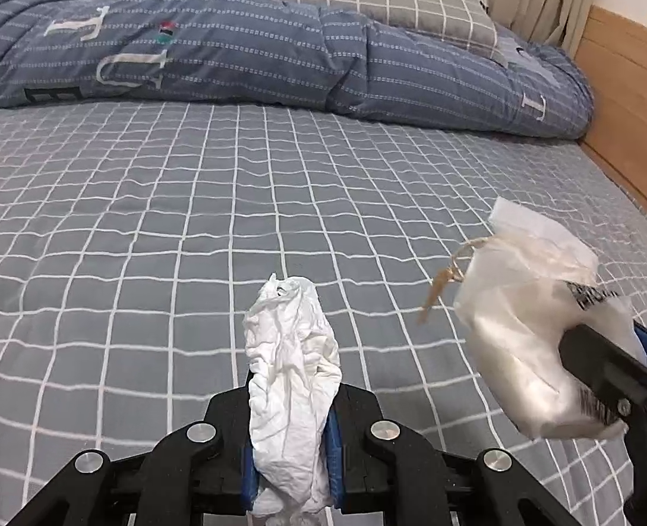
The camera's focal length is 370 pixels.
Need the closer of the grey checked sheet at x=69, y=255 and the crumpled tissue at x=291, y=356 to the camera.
The crumpled tissue, by the look of it.

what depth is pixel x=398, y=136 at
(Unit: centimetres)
Maybe 70.5 centimetres.

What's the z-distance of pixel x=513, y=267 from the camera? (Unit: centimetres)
About 13.2 centimetres from the camera.

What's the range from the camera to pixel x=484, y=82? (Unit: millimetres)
About 725 millimetres from the camera.

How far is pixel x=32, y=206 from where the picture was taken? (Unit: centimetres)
Looks like 33.7 centimetres.

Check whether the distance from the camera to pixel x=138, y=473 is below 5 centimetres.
No.

